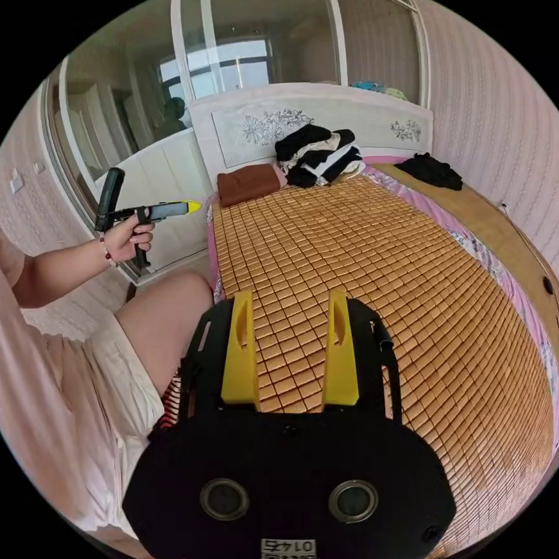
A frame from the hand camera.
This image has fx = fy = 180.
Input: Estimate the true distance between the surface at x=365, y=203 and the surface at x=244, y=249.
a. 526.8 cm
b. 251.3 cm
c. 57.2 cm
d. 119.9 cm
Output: c. 57.2 cm
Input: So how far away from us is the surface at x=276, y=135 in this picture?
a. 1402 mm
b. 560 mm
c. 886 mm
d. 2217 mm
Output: c. 886 mm
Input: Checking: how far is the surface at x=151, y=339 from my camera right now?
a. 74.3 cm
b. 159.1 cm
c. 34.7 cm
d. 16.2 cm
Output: c. 34.7 cm
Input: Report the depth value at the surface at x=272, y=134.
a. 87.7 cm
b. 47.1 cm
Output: a. 87.7 cm
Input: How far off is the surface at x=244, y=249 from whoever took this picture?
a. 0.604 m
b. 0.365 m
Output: a. 0.604 m
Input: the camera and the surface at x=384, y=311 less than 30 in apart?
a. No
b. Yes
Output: b. Yes
